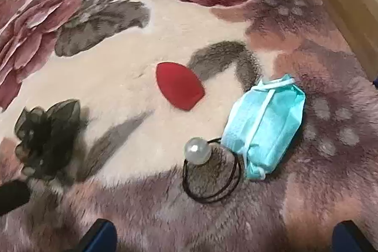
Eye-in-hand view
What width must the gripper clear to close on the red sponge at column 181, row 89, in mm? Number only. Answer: 39
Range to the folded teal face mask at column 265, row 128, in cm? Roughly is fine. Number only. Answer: 17
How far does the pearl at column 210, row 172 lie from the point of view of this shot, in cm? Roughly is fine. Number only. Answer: 22
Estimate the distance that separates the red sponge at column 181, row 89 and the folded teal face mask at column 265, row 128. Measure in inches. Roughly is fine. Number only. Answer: 4
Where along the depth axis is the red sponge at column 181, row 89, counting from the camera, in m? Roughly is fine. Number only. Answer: 0.25
